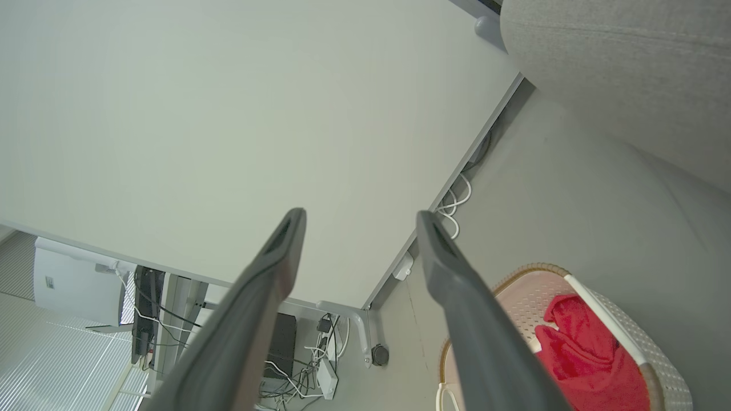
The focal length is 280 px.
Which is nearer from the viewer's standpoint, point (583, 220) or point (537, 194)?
point (583, 220)

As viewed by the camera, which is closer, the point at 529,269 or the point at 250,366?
the point at 250,366

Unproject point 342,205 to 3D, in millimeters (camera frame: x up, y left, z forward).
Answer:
(-4, 58, 804)

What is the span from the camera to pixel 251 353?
6.3 centimetres

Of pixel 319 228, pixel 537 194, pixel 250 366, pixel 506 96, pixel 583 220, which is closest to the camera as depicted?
pixel 250 366

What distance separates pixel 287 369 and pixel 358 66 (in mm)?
1921

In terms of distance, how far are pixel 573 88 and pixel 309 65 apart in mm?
505

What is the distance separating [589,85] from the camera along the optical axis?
0.831 ft

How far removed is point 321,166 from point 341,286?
1.504ft

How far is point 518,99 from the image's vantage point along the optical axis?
29.62 inches

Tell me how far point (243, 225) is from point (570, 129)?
33.42 inches

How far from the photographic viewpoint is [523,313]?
0.45 metres

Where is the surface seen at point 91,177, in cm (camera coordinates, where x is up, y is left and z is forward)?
(6.8, 69.4, 68.5)

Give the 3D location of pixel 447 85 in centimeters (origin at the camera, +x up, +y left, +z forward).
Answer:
(28.5, -20.3, 66.5)

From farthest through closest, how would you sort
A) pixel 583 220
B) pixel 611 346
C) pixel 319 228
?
pixel 319 228 → pixel 583 220 → pixel 611 346

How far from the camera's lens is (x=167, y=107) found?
2.048 feet

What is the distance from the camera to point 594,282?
17.53 inches

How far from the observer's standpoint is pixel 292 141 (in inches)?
27.31

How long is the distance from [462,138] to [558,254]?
365mm

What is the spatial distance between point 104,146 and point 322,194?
541 mm

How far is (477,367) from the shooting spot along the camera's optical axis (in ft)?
0.20

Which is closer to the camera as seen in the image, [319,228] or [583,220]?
[583,220]

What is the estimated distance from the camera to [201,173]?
0.71 metres
